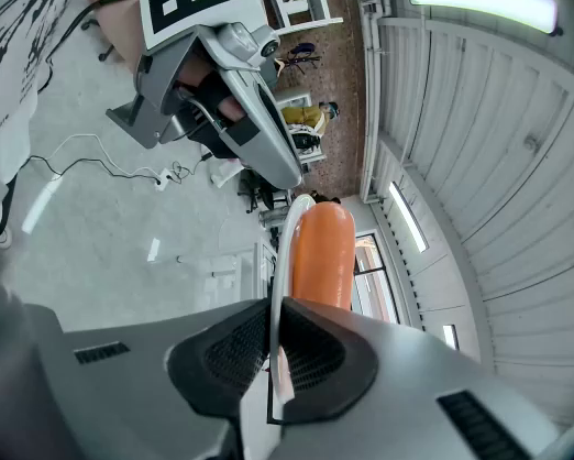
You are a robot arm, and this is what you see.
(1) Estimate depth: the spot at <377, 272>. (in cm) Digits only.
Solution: 369
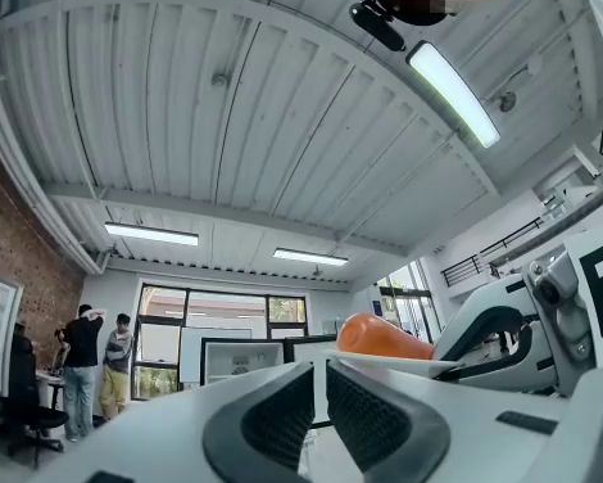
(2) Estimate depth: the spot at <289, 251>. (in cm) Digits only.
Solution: 263
